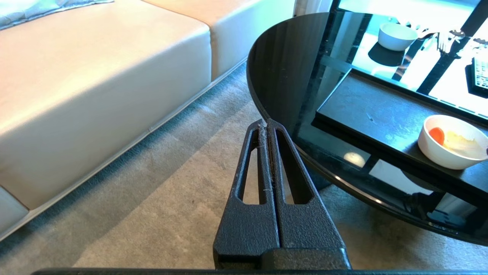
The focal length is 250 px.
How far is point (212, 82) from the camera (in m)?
1.17
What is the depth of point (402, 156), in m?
0.49
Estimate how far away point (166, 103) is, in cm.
94.0
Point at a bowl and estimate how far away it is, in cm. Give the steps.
Position in the image: (397, 36)
Edges: (379, 33), (412, 41)
Size in pixels = sqrt((412 - 379)^2 + (41 - 33)^2) = 34 px
True size: about 10.5 cm
Depth = focal length * true size / size in pixels = 250 * 10.5 / 34 = 77.2 cm
